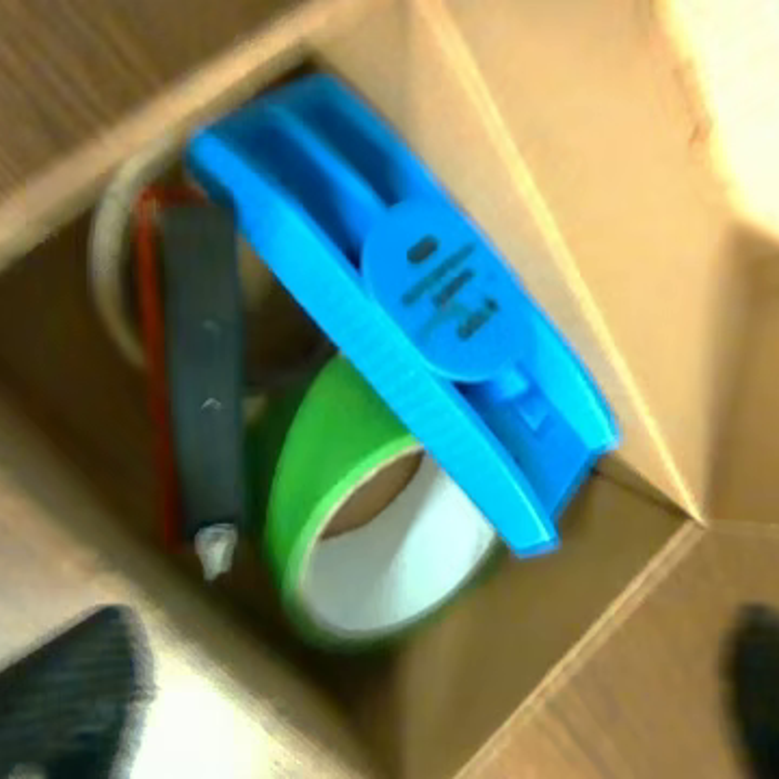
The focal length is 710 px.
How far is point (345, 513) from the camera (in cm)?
27.9
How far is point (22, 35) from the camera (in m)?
0.20
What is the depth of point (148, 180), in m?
0.20
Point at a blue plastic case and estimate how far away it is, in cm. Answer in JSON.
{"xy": [377, 252], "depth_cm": 18.6}
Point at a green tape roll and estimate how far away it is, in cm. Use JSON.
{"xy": [371, 576], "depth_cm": 26.3}
